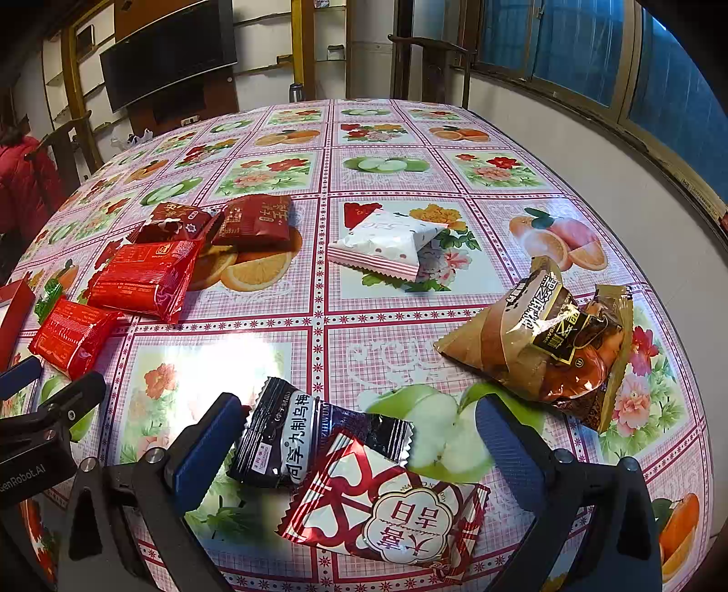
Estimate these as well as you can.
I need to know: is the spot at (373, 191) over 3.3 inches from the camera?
yes
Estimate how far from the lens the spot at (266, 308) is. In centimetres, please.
13.9 centimetres
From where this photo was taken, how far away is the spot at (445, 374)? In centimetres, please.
11.9 centimetres
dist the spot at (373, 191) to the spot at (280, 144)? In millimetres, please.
174 millimetres
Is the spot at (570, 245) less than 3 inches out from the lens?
no
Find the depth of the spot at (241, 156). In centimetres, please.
27.1 centimetres
